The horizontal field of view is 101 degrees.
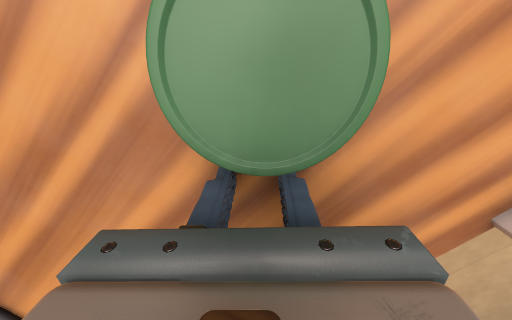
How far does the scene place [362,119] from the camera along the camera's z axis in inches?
3.53

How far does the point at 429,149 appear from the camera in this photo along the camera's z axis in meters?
0.16

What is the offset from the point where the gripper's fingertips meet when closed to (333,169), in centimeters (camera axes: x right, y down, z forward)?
(6.0, -0.1, 0.3)

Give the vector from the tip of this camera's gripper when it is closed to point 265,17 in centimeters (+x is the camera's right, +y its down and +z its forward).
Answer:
(0.3, -6.0, -8.7)

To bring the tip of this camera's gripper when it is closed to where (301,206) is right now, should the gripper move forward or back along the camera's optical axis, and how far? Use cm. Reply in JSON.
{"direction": "back", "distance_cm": 5.9}

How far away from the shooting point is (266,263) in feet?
0.20

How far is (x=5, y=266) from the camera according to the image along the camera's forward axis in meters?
0.23

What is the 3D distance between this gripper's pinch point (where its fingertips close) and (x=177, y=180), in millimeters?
67

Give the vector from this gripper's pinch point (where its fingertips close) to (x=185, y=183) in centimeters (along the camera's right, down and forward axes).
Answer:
(-6.0, 1.1, 1.3)

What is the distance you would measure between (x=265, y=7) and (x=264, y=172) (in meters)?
0.07

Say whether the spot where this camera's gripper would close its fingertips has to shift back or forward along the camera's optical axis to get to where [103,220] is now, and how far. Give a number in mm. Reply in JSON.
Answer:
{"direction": "forward", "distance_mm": 33}

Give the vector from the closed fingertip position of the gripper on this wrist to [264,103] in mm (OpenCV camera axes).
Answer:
(3, -33, -74)

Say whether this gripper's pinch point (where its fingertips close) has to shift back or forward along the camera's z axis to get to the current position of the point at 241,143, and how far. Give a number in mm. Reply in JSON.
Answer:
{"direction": "back", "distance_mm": 66}

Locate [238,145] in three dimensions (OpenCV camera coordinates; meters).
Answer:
(-0.008, -0.007, 0.098)

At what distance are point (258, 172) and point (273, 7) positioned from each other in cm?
6.6

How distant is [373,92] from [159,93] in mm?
87

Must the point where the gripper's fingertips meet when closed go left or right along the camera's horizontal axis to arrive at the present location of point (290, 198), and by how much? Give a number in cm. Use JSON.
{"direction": "right", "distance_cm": 1.8}

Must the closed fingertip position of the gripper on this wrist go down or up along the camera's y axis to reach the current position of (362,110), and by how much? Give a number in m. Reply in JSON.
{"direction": "up", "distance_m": 0.029}

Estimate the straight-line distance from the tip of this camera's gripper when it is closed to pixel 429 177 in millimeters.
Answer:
137

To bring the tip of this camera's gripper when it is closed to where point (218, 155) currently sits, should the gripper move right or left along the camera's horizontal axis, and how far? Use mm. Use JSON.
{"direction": "left", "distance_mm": 18}
